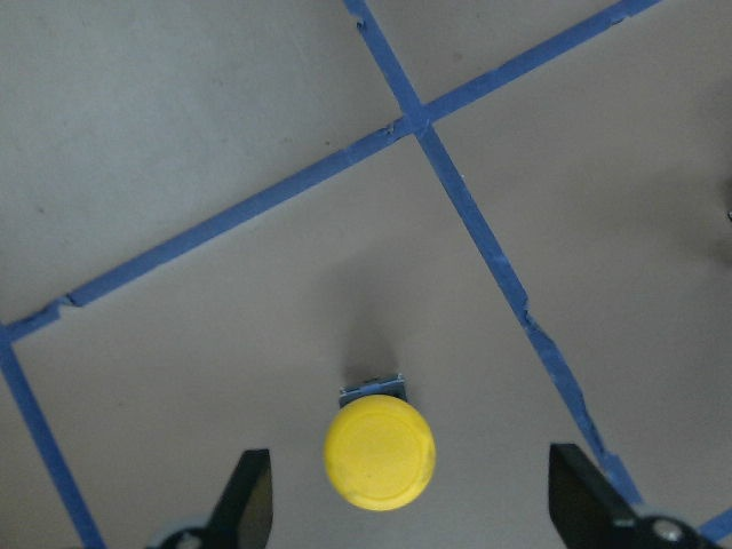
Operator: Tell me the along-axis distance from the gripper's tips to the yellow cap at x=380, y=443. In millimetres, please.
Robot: Looks like 26 millimeters.
